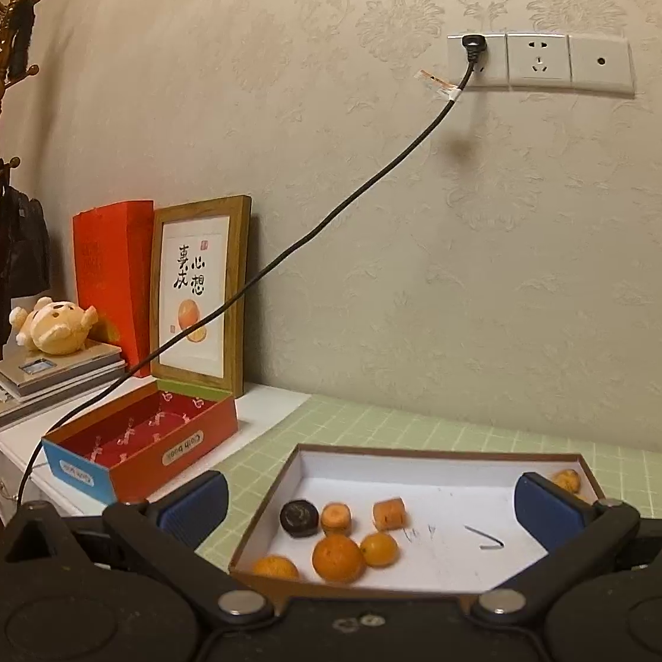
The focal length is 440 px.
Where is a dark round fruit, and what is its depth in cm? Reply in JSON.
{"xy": [298, 516], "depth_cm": 40.8}
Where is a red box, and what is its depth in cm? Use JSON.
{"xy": [158, 443], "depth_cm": 47.3}
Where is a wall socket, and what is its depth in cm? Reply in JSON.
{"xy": [493, 72], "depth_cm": 49.5}
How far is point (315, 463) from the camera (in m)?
0.509
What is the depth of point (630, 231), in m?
0.498
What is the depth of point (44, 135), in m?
0.989
